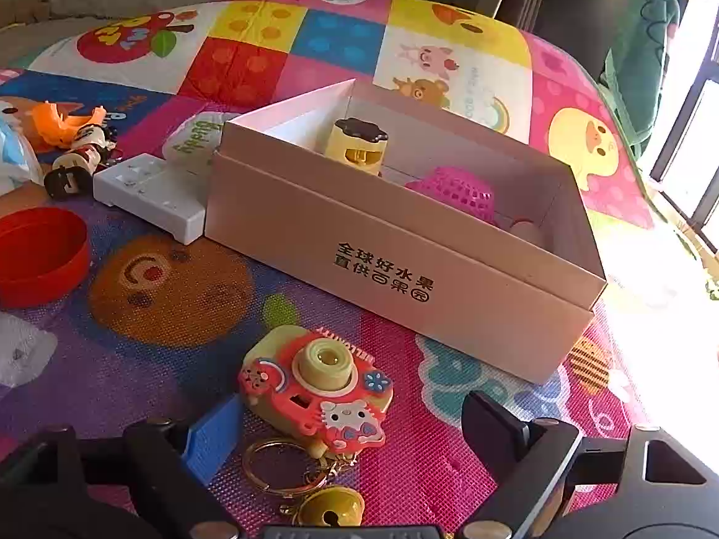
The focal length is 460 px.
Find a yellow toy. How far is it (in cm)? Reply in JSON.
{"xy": [358, 143], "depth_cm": 32.0}
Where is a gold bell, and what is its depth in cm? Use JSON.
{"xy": [330, 510], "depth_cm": 11.7}
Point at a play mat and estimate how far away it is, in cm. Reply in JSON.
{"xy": [147, 364], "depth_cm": 17.0}
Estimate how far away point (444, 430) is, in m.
0.185
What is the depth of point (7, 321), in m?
0.160
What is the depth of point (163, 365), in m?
0.173
